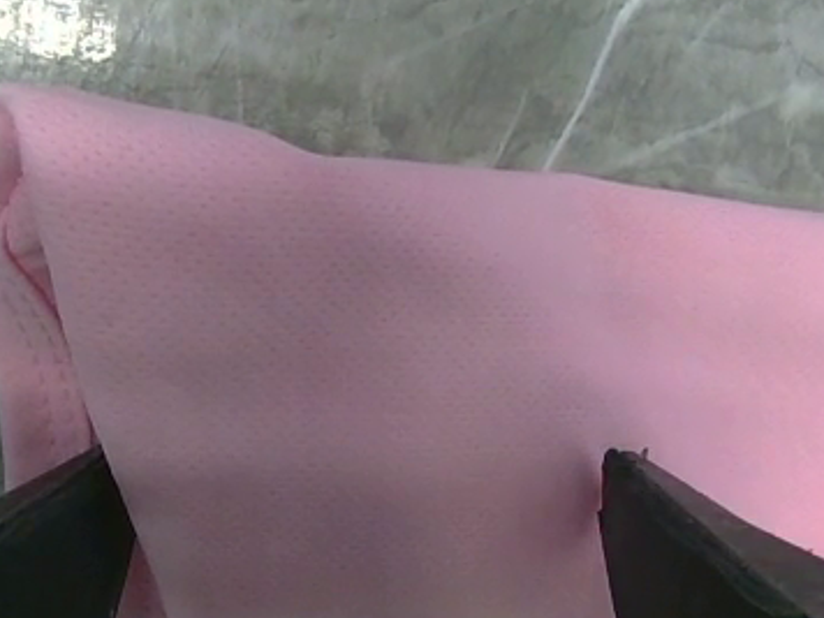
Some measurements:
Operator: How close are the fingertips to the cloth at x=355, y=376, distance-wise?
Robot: 1.7 centimetres from the fingertips.
